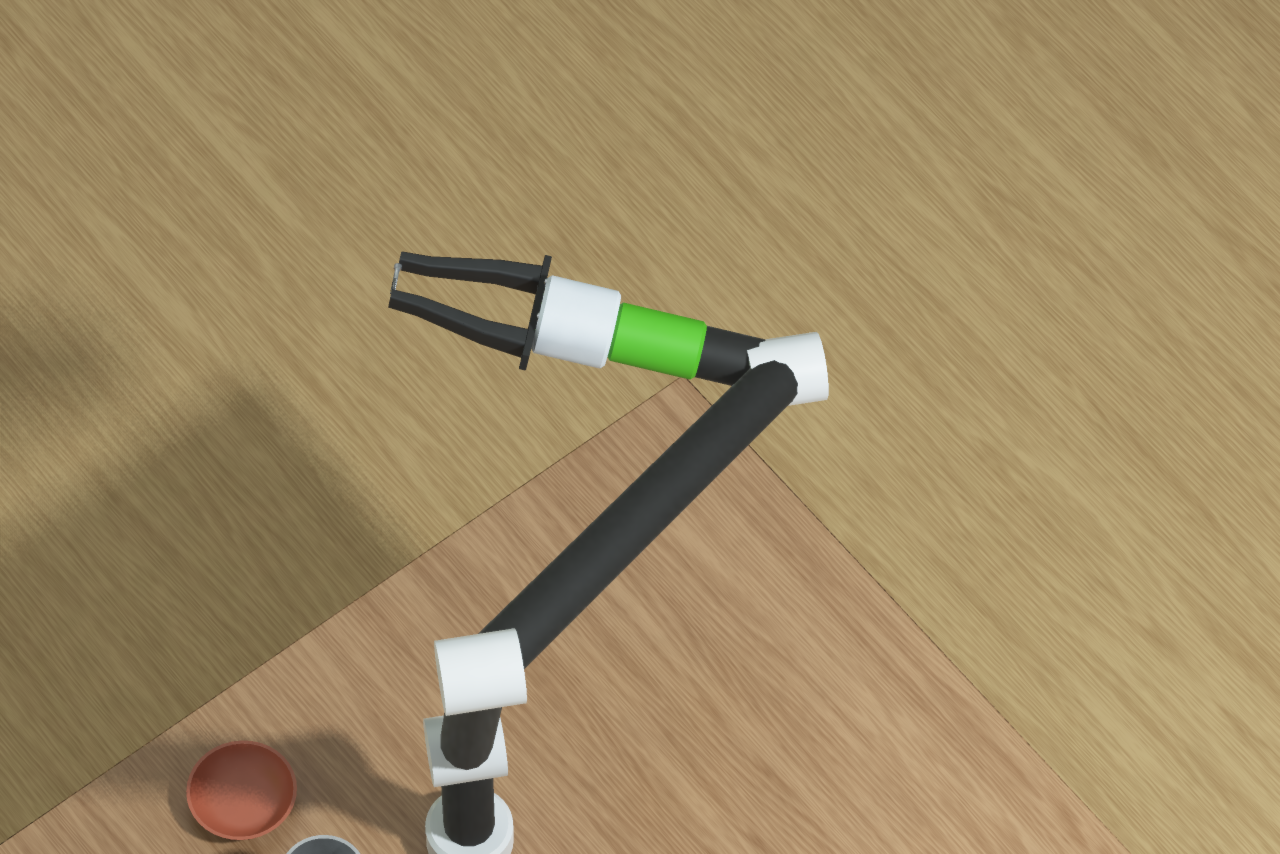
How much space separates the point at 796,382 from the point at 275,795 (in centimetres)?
58.1

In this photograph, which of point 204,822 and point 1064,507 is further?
point 1064,507

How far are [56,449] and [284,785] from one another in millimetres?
1110

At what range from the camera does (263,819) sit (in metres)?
4.26

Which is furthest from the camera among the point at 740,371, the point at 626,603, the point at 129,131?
the point at 129,131

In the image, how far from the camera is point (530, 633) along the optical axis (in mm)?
3768

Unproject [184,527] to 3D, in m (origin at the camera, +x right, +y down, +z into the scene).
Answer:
(-0.469, 0.104, 5.250)

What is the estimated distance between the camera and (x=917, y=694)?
14.191 ft

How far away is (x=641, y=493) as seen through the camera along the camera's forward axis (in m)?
3.92

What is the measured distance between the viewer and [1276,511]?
527.1 cm

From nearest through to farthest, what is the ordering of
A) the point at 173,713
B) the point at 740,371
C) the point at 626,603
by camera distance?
1. the point at 740,371
2. the point at 626,603
3. the point at 173,713

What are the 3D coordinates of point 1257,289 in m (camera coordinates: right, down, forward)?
(0.655, -0.146, 5.407)

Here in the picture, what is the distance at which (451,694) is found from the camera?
372.2 centimetres

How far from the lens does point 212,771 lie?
168.24 inches

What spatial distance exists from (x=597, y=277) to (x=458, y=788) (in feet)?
4.49

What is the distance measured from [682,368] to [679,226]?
4.473ft

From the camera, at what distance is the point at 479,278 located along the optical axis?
13.486 feet

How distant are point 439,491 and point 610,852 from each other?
3.546ft

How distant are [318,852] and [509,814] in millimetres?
169

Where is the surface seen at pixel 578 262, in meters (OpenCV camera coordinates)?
(-0.065, -0.175, 5.416)

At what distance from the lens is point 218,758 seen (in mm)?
4274

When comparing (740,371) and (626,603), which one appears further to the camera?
(626,603)
